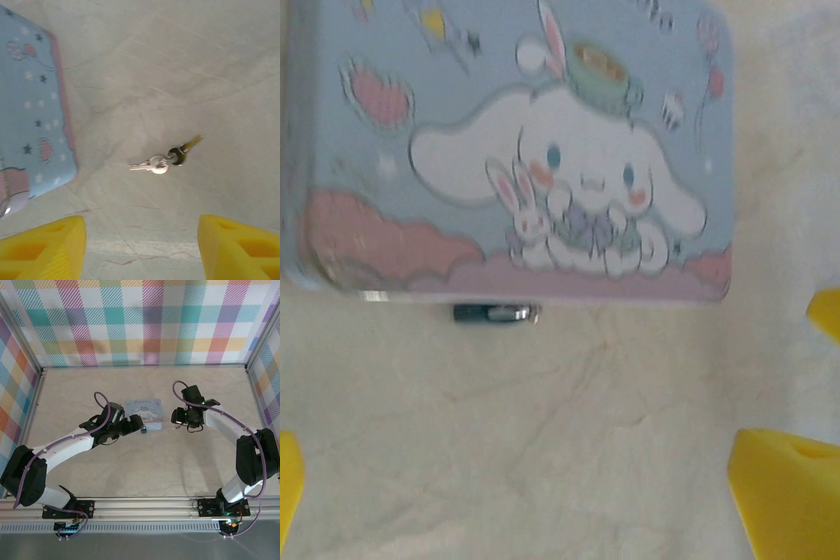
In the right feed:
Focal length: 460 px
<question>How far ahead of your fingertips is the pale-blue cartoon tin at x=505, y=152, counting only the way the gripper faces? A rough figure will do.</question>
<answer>roughly 0.07 m</answer>
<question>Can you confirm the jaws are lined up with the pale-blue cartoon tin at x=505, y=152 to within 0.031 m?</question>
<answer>nope</answer>
